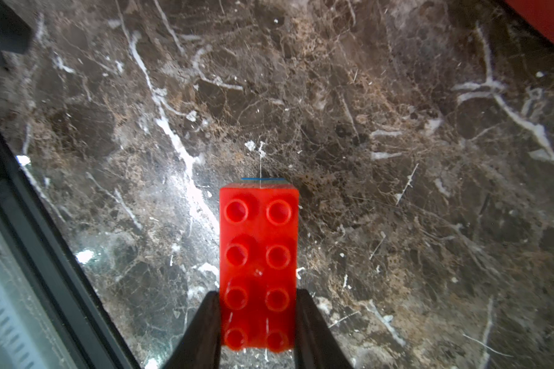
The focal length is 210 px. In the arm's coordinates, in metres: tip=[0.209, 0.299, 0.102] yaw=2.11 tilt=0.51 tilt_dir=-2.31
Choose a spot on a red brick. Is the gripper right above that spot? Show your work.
Red brick: at (258, 249)
Where the gripper would land: (259, 301)
Offset right in the image ≈ 0.002 m
Offset up in the image ≈ 0.026 m
Image right, in the arm's axes = (cos(yaw), sin(yaw)) = (cos(2.11), sin(2.11)) = (-0.513, 0.858)
Image up, in the arm's axes = (-sin(yaw), cos(yaw)) = (-0.858, -0.513)
Move = offset right · image right + offset up · image up = 0.002 · (-0.513, 0.858) + 0.026 · (-0.858, -0.513) = (-0.023, -0.012) m
Goal = tip + move = (0.209, 0.299) + (-0.023, -0.012) = (0.186, 0.287) m
Distance to move = √((-0.023)² + (-0.012)²) = 0.026 m
Lined up (within 0.02 m)? 0.026 ≥ 0.02, so no
